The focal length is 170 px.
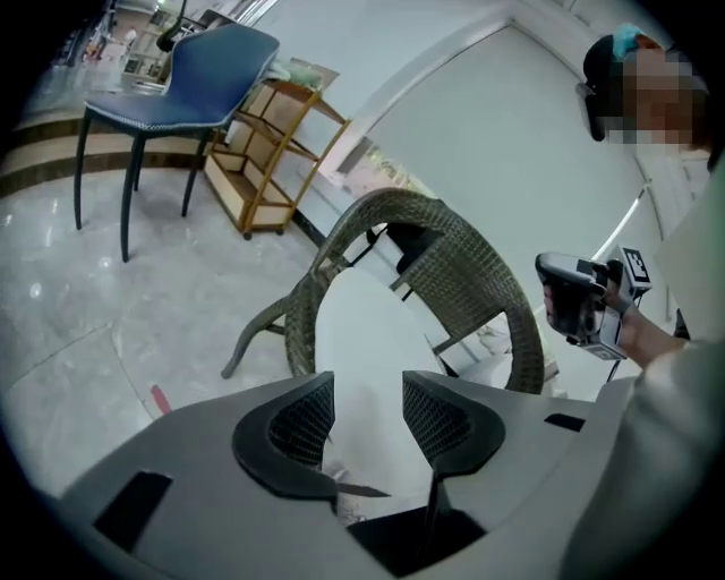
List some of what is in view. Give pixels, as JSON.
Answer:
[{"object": "wooden shelf", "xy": [272, 148]}, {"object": "cushion", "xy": [368, 330]}, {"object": "blue chair", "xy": [187, 74]}]

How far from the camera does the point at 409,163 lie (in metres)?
0.90

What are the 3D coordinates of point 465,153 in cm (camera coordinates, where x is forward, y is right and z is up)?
(78.0, 59.5, 82.3)

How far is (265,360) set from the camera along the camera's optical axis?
0.47 metres

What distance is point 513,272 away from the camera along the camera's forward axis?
0.91 meters

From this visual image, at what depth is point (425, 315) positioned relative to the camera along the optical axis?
1013 mm

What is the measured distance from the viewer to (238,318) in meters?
0.48

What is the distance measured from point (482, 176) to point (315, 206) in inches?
40.96

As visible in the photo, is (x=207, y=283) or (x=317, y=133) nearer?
(x=207, y=283)

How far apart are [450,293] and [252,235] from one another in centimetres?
88.9

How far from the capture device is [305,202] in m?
1.00

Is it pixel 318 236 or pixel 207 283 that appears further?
pixel 318 236

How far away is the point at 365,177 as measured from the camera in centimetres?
85.4

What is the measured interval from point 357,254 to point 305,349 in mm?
878

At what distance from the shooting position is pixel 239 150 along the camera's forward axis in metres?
0.79

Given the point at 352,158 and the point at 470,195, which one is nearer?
the point at 470,195

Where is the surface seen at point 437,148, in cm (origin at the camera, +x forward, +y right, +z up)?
(82.0, 43.7, 86.0)

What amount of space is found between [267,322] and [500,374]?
40.72 inches
